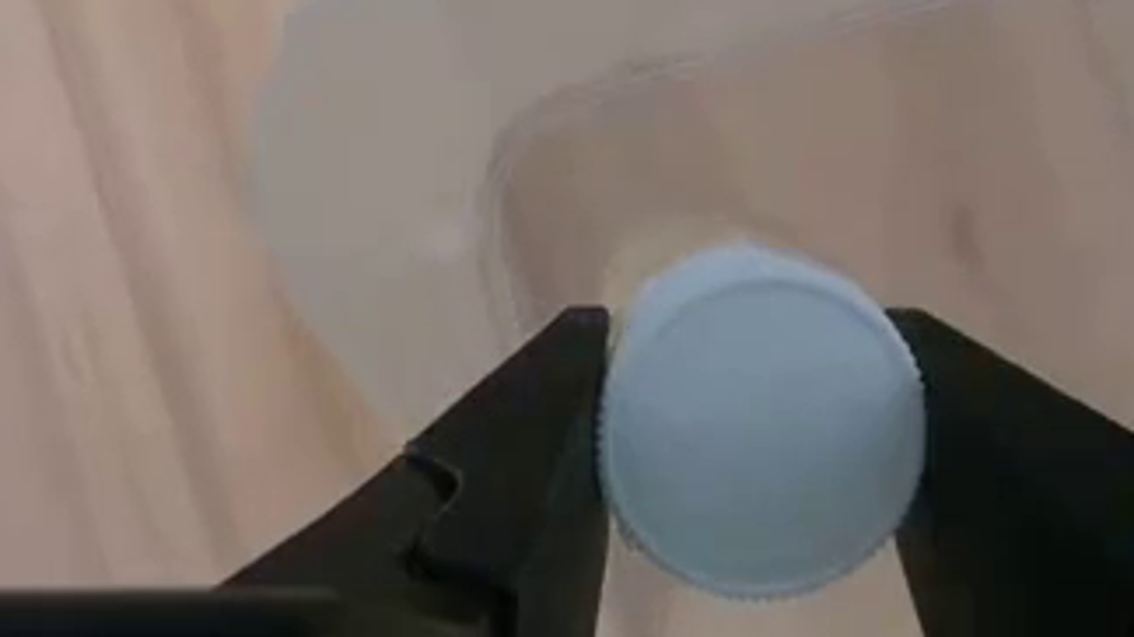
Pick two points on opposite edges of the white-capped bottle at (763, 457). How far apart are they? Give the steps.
Actual span ~ 2.8 cm
Opposite edges: (763, 246), (763, 596)
Span in pixels = 596 - 246 = 350 px
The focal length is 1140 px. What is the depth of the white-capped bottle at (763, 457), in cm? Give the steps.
Distance = focal length * actual span / span in pixels = 1140 * 2.8 / 350 = 9.1 cm
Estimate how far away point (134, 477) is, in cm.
17.0
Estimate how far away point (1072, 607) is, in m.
0.069
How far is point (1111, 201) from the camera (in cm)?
17.8
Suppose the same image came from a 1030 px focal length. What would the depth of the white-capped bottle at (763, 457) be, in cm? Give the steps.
Distance = focal length * actual span / span in pixels = 1030 * 2.8 / 350 = 8.2 cm
